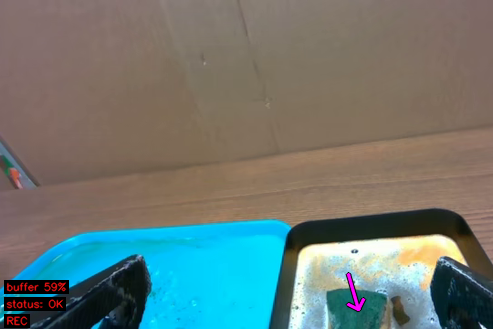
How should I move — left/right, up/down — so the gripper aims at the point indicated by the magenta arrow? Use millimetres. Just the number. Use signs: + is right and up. +58, -143
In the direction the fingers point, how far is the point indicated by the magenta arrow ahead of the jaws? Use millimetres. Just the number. 103
